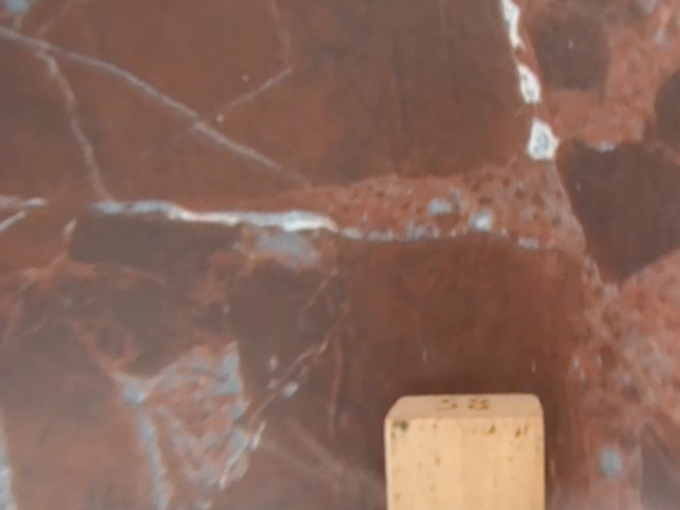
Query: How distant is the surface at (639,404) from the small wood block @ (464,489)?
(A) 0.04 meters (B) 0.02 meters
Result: A
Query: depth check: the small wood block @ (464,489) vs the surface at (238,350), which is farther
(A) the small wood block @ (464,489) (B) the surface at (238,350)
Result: B
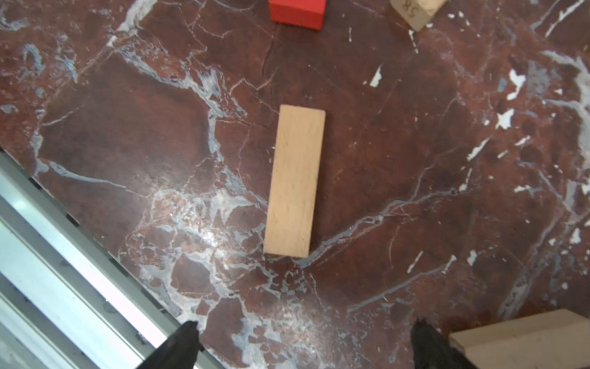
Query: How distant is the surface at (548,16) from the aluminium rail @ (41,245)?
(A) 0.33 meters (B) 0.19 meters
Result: A
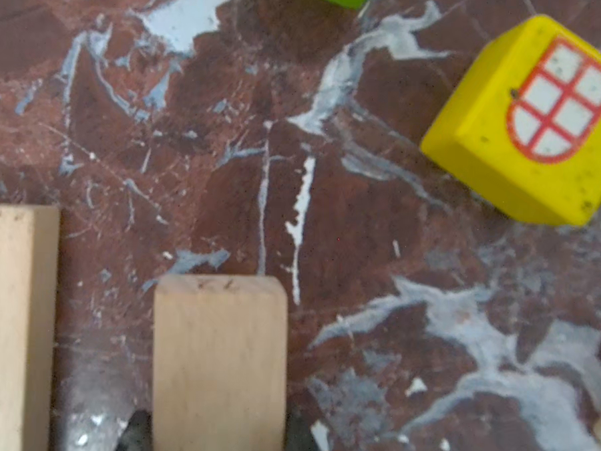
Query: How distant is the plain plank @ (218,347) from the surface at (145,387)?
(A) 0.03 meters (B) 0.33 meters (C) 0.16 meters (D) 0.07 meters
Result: A
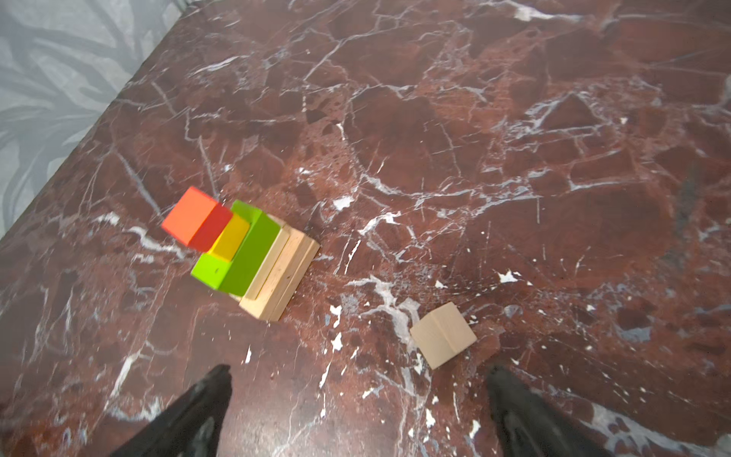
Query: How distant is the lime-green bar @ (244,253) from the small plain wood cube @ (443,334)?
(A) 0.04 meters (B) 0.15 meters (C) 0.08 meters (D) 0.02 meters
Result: B
